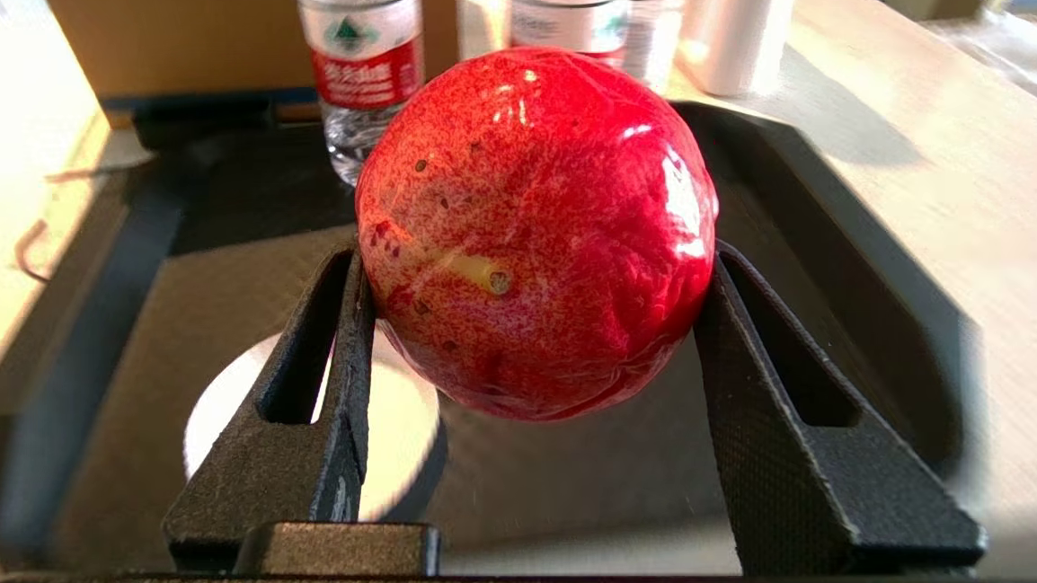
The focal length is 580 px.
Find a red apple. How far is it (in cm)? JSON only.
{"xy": [536, 232], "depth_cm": 8.5}
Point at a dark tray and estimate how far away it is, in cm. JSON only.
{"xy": [87, 320], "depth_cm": 28.0}
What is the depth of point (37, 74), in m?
0.517
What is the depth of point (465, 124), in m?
0.090
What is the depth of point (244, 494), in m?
0.065
